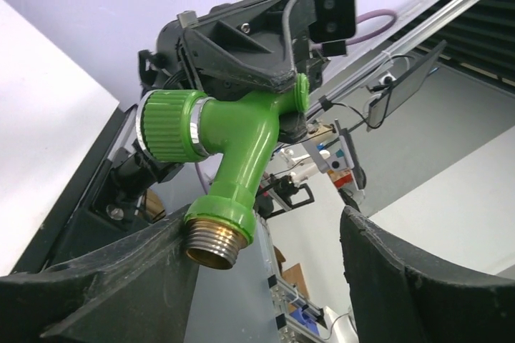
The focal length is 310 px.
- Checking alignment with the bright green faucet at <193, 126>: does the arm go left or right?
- left
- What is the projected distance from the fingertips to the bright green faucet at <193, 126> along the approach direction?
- roughly 2.7 centimeters
